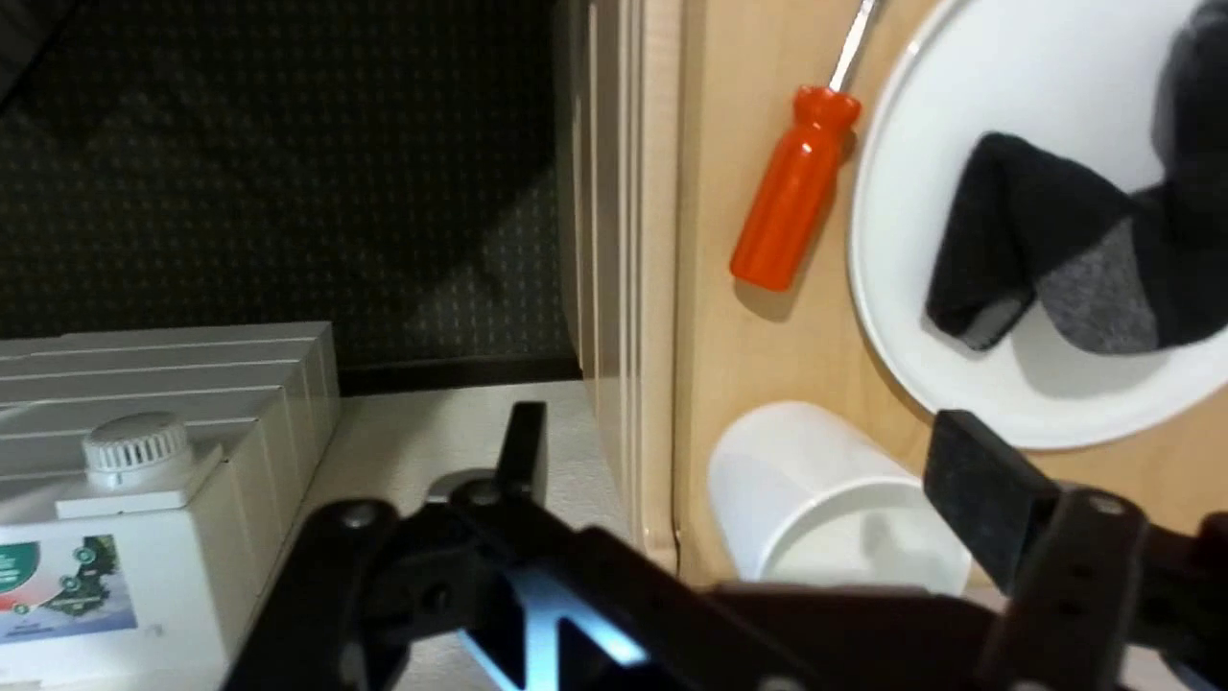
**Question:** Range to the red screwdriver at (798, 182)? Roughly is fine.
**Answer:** roughly 29 cm

